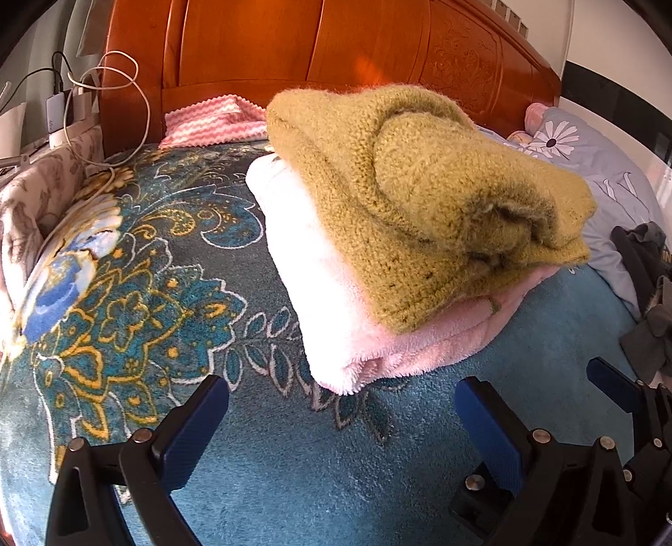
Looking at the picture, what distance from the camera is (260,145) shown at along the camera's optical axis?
0.41 meters

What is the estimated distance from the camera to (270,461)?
92mm

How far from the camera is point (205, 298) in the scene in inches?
6.11

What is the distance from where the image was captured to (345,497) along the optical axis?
8.5cm

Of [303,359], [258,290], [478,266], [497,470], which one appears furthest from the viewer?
[258,290]

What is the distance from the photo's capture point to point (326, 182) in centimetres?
11.8

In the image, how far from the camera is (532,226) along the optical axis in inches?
4.52

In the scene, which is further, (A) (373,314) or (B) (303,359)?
(B) (303,359)

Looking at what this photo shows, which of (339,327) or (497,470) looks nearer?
(497,470)

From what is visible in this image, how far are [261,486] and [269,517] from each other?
14 millimetres

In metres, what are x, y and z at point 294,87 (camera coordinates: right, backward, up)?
(-0.086, -0.469, 0.388)

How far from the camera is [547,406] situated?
0.426 feet

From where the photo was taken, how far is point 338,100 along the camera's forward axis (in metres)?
0.11

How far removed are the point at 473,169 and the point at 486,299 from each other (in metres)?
0.10

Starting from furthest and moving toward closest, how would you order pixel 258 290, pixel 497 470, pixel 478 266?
pixel 258 290 → pixel 478 266 → pixel 497 470

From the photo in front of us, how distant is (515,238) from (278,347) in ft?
0.41

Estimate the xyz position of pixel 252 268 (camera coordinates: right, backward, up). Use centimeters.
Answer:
(-5.8, -18.5, 0.4)

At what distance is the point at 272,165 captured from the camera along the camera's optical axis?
0.20 meters

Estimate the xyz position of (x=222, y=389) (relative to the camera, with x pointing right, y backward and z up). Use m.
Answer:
(-0.045, -0.095, -0.045)

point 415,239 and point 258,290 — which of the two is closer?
point 415,239

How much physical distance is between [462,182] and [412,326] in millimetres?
50

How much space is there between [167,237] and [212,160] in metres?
0.18

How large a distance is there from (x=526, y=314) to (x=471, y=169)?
7.98 inches
